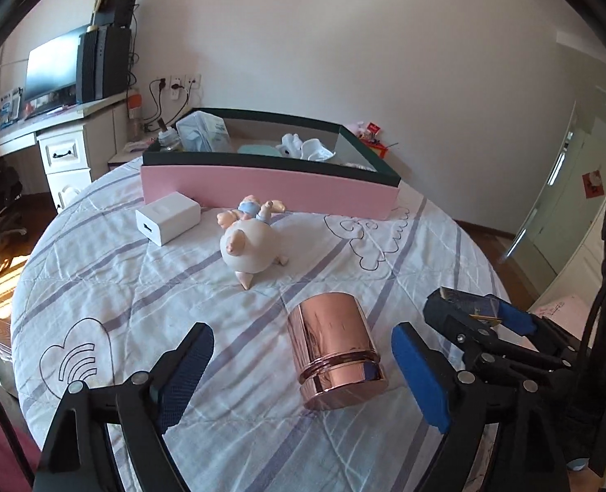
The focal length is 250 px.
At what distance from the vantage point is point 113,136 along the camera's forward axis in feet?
2.84

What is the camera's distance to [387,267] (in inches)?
9.08

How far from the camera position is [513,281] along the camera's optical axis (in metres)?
1.80

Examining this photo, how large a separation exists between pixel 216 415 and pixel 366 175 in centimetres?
25.3

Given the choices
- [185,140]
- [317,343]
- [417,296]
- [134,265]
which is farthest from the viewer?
[185,140]

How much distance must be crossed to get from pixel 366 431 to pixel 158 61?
5.171ft

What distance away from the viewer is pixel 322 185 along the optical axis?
25.8 centimetres

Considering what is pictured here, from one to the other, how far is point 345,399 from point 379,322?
7.8 cm

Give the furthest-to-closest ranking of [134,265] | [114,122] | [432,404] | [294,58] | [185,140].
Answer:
[294,58], [114,122], [185,140], [134,265], [432,404]

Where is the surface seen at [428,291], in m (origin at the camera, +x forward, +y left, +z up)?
(0.215, -0.118, -0.042)

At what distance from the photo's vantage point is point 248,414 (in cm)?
10.8

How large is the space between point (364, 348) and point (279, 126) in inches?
16.33

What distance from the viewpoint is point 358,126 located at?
126.4 centimetres

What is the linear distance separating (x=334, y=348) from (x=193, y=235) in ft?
0.52

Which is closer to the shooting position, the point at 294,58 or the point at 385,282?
the point at 385,282

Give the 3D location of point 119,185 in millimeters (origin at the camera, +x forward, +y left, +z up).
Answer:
(242, 223, 76)

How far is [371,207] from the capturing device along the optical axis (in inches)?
11.33

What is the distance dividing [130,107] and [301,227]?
4.312 feet

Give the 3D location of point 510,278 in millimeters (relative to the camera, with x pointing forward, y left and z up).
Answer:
(1816, -1998, -290)

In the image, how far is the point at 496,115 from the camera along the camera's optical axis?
54.21 inches

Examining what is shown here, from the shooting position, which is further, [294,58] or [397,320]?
[294,58]

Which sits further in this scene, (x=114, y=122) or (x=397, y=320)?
(x=114, y=122)

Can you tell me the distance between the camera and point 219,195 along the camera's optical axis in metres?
0.24
